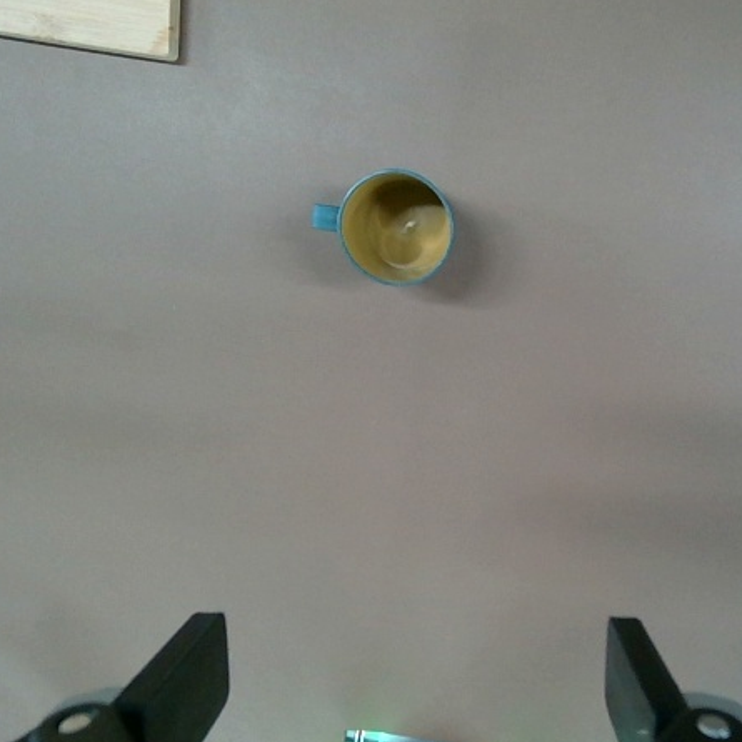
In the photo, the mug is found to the left of the gripper.
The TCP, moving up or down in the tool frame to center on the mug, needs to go 0.166 m up.
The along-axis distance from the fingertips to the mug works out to 0.415 m.
